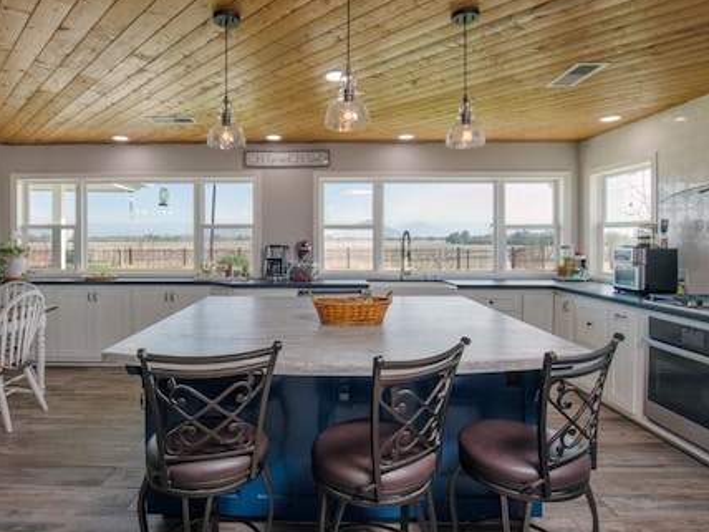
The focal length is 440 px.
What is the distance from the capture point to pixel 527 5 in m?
2.11

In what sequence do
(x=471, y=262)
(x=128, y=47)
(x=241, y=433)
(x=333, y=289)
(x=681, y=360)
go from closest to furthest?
(x=241, y=433), (x=128, y=47), (x=681, y=360), (x=333, y=289), (x=471, y=262)

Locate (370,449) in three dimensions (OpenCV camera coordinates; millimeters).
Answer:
(45, 655, 1639)

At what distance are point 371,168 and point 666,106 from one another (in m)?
2.69

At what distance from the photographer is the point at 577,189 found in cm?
518

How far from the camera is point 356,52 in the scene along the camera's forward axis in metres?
2.56

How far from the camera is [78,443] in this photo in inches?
113

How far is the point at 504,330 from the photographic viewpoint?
7.36ft

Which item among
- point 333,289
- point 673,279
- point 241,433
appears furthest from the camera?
point 333,289

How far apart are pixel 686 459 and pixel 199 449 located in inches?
120

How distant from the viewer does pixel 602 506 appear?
2.50 metres

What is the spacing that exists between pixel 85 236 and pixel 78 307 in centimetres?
96

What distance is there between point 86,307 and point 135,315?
0.53m

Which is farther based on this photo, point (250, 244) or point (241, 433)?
point (250, 244)

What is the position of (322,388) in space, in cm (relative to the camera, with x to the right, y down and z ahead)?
(-16, 56, 206)

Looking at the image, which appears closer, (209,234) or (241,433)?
(241,433)

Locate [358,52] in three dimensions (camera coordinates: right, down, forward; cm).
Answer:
(1, -128, 256)

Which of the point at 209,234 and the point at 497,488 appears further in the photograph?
the point at 209,234

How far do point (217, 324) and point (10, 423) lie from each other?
209 cm

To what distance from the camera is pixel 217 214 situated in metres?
5.11

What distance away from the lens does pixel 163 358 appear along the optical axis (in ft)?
4.35

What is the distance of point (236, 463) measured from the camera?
5.03ft

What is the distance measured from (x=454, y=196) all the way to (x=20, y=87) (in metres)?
4.32
